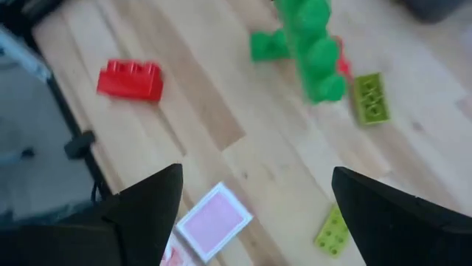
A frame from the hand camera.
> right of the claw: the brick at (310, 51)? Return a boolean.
true
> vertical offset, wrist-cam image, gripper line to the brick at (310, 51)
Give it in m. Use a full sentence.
In the gripper's frame, the brick at (310, 51) sits relative to its pointing line, up or down, at 0.050 metres up.
